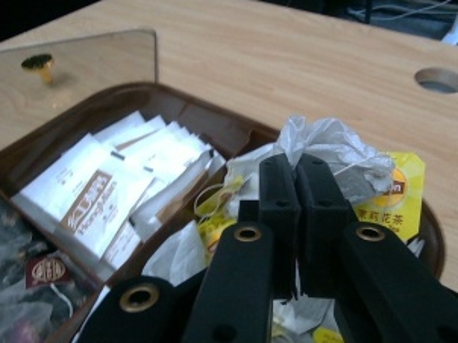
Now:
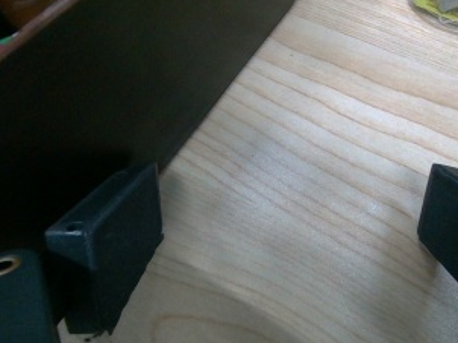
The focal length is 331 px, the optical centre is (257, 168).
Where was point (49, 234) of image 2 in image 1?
on the gripper
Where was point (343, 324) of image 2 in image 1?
out of view
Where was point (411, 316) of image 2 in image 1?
out of view
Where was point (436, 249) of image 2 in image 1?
on the gripper
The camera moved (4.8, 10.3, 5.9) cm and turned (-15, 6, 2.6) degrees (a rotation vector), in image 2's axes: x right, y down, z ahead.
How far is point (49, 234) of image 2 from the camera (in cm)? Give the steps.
Match in image 1: it moves with the camera, so can't triangulate
Depth by eye ≈ 5.4 cm
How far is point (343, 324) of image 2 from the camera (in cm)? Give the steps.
Match in image 1: out of view, so can't triangulate
Depth by eye ≈ 8.9 cm
